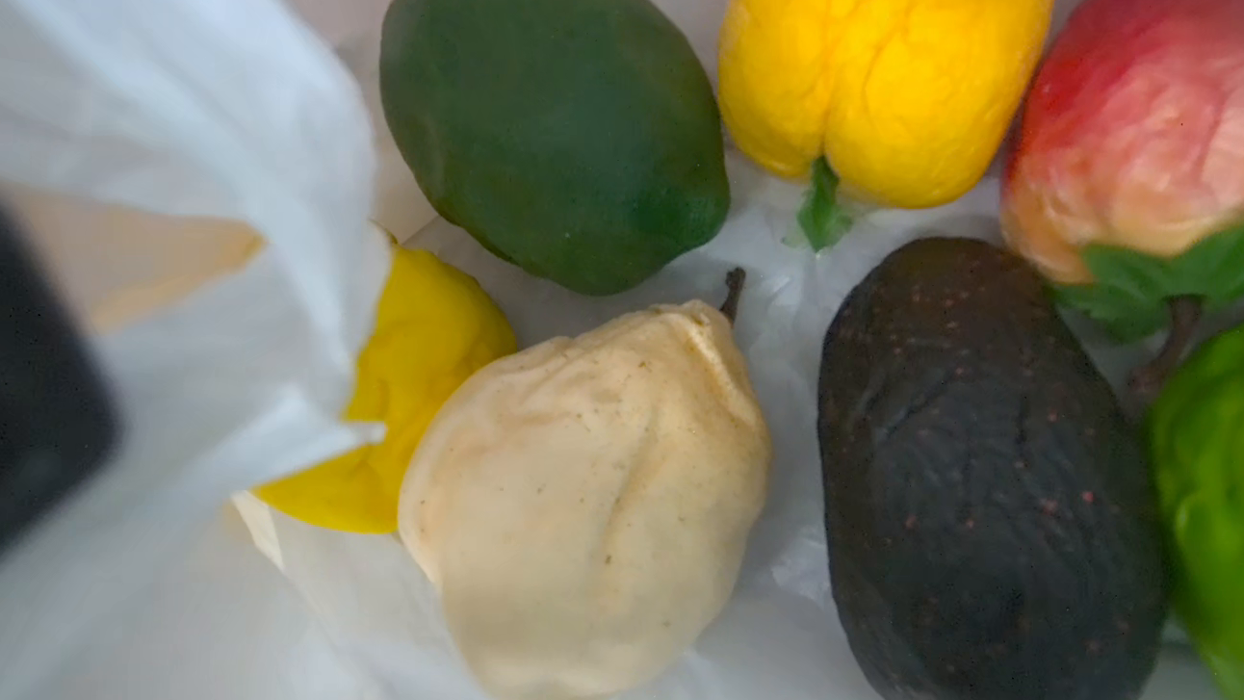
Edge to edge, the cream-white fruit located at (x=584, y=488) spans 0.065 m.
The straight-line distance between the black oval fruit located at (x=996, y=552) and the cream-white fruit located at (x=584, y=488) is 0.064 m.
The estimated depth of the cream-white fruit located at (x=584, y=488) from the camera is 0.107 m.
